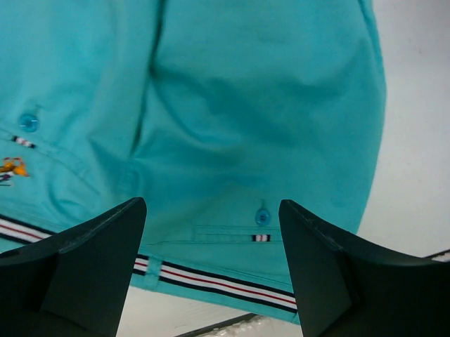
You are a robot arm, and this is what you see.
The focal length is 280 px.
Which half of the frame is the better place to drop a tool that must not touch the embroidered emblem at <13, 166>, right or left? right
Moving sideways at a steady speed, the embroidered emblem at <13, 166> would exit the picture slowest by heading which way, right or left? right
